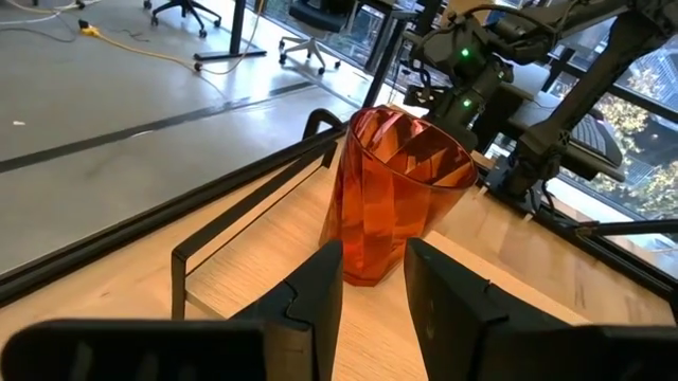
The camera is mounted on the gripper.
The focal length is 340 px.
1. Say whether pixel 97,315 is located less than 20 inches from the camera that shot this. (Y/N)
Y.
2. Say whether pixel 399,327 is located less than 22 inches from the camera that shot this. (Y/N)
Y.
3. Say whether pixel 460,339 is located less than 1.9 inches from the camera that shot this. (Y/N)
N.
